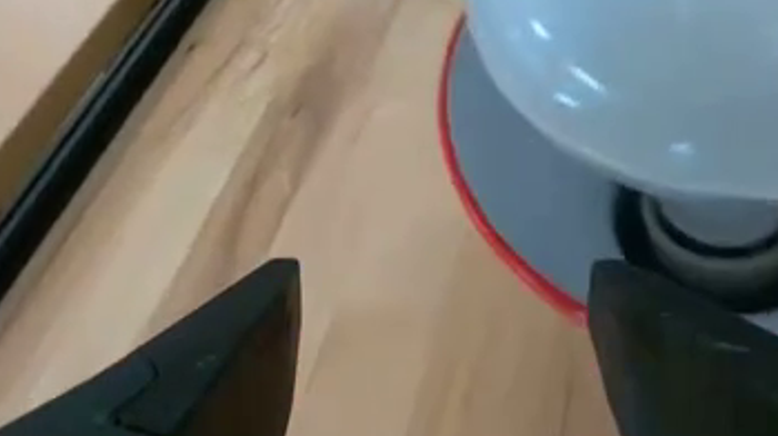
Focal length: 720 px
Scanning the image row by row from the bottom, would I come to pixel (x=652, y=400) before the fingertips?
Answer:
Yes.
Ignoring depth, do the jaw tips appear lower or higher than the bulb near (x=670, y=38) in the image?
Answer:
In the image, the jaw tips appear lower than the bulb near (x=670, y=38).
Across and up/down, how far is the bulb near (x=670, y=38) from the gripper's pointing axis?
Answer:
Shift 34 millimetres right and 36 millimetres up.
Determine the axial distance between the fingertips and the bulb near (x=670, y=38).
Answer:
14 millimetres forward.
